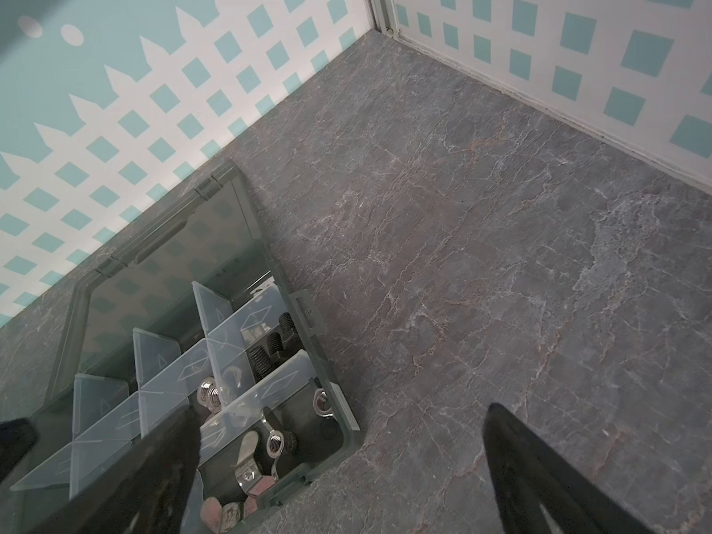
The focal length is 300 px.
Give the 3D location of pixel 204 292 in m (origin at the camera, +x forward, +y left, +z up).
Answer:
(0.290, 0.151, -0.023)

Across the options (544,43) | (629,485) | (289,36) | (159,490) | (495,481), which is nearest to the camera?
(159,490)

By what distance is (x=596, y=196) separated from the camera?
25.3 cm

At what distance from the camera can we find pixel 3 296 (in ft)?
1.611

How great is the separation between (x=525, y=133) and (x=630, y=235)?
0.418 feet

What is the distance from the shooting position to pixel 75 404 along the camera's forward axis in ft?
0.883

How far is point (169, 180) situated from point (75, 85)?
0.166 metres

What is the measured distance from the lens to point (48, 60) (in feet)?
1.135

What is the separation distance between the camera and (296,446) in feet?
0.796

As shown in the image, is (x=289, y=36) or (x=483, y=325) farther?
(x=289, y=36)

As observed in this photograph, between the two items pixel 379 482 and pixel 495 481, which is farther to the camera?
pixel 379 482

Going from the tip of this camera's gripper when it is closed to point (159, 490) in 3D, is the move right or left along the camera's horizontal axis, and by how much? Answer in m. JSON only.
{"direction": "left", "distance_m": 0.043}

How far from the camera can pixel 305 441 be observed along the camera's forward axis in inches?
9.65

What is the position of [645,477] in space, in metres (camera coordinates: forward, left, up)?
(0.181, -0.162, -0.110)

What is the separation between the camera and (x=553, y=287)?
235 mm

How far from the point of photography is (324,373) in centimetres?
21.7

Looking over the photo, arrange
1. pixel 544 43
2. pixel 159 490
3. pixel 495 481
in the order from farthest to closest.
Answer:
1. pixel 544 43
2. pixel 495 481
3. pixel 159 490

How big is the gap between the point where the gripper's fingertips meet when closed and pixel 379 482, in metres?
0.158

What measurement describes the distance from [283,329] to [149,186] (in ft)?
1.349

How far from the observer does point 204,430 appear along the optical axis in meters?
0.221

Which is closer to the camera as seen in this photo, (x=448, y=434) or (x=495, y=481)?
(x=495, y=481)

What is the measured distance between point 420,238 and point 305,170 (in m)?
0.186

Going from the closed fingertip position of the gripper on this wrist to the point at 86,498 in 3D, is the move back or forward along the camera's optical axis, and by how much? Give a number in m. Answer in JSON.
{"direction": "back", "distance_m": 0.040}

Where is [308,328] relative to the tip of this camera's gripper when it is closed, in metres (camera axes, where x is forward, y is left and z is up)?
(0.143, 0.033, 0.002)

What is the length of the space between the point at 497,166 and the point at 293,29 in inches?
15.33

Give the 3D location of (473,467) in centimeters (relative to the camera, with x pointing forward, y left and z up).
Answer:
(20.6, -7.7, -12.4)

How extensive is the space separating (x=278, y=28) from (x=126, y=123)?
269 mm
